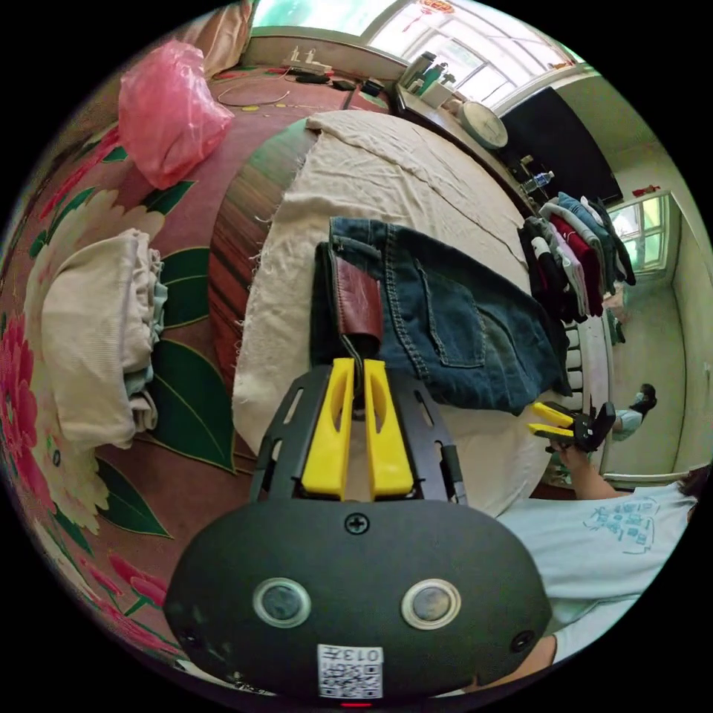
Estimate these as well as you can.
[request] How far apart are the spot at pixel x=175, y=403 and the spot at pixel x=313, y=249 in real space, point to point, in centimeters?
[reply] ~29.1 centimeters
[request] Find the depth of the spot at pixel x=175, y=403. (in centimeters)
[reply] ~23.0 centimeters
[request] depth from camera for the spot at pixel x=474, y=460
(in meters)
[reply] ~0.332 meters
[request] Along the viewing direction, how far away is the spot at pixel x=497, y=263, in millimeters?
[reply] ~454 millimeters
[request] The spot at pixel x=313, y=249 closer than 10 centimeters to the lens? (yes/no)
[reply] no
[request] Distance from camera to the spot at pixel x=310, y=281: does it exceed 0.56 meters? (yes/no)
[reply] no
